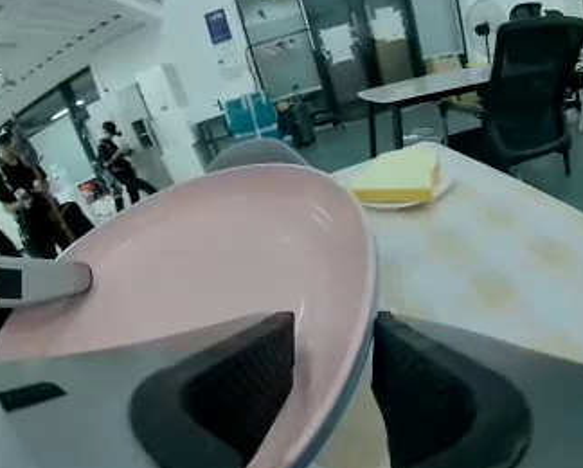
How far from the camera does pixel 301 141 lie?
11.446 ft

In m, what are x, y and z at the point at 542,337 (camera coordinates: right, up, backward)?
(0.162, -0.079, -0.136)

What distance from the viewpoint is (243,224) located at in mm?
162

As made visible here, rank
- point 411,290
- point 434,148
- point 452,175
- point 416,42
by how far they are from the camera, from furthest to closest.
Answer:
point 416,42 → point 434,148 → point 452,175 → point 411,290

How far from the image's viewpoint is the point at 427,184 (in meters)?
0.282

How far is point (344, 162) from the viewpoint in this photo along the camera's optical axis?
2.770m

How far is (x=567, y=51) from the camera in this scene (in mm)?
536

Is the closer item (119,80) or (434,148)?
(434,148)

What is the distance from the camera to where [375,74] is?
11.590 feet

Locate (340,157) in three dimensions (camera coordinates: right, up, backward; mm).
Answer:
(546, 850, -2925)

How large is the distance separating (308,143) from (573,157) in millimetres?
2984

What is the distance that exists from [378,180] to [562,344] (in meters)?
0.259

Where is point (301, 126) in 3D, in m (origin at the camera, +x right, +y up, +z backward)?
(0.106, 1.391, -3.380)

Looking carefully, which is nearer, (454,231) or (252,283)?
(252,283)

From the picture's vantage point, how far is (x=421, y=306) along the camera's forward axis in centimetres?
20.5

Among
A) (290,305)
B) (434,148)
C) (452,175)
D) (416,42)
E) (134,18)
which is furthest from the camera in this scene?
(416,42)

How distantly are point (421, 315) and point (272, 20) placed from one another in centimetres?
429.6

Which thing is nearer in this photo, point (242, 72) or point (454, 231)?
point (454, 231)

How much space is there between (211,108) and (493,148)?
3672 millimetres

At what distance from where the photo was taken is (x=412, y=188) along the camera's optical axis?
28.7 centimetres

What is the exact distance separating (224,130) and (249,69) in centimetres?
94.1

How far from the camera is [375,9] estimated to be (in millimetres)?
3038

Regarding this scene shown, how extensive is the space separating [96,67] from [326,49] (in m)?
3.499
